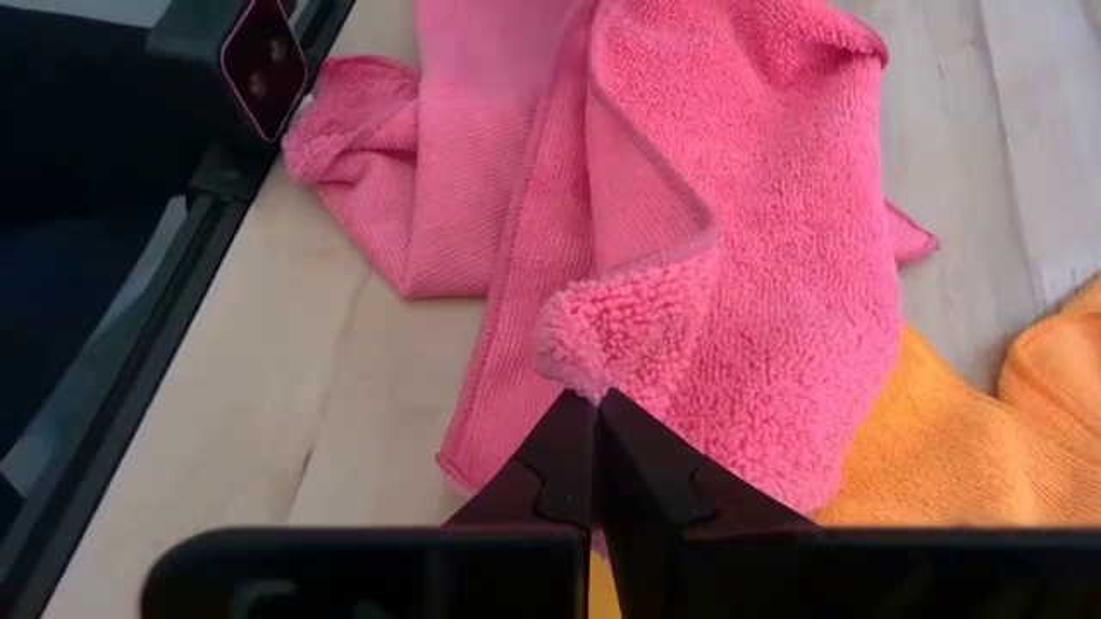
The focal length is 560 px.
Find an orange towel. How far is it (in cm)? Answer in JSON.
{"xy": [965, 458], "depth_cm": 19.0}
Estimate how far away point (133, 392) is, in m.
0.18
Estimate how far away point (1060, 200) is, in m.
0.27
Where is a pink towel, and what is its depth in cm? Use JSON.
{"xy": [613, 172], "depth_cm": 17.9}
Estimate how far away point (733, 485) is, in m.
0.07
